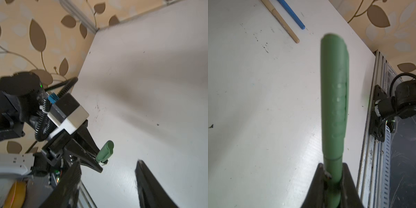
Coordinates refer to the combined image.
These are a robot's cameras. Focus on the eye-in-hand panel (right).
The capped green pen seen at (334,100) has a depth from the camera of 5.1 centimeters.
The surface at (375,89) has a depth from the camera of 40.2 centimeters.
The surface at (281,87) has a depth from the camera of 25.0 centimeters.
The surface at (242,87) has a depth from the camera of 22.0 centimeters.
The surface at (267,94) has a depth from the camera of 23.5 centimeters.
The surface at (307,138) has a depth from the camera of 24.5 centimeters.
